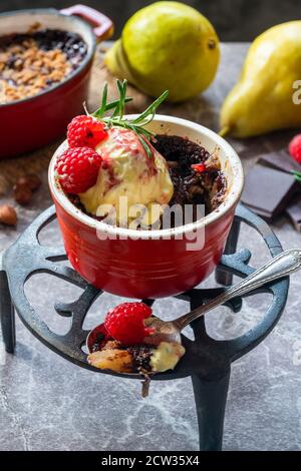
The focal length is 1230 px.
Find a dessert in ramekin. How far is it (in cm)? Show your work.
Location: (156, 246)
Opposite edges: (79, 272), (242, 175)
Span in the image = √((242 − 79)² + (272 − 175)²) = 190 px
True span ≈ 8.9 cm
Depth = focal length × true span ÷ span in the image = 1230 × 8.9 ÷ 190 = 57.6 cm
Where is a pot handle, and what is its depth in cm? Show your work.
Location: (92, 19)
Opposite edges: (63, 8), (112, 32)
Span in the image = √((112 − 63)² + (32 − 8)²) = 55 px
True span ≈ 3.8 cm
Depth = focal length × true span ÷ span in the image = 1230 × 3.8 ÷ 55 = 85.0 cm
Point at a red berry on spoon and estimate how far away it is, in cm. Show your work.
Location: (128, 323)
Opposite edges: (105, 327), (151, 315)
Span in the image = √((151 − 105)² + (327 − 315)²) = 48 px
True span ≈ 2.2 cm
Depth = focal length × true span ÷ span in the image = 1230 × 2.2 ÷ 48 = 56.4 cm
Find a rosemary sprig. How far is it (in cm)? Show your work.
Location: (125, 121)
Opposite edges: (102, 98), (154, 133)
Span in the image = √((154 − 102)² + (133 − 98)²) = 63 px
True span ≈ 3.0 cm
Depth = focal length × true span ÷ span in the image = 1230 × 3.0 ÷ 63 = 58.6 cm
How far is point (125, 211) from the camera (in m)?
0.576
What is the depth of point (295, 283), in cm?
72.3
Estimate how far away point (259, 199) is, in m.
0.767
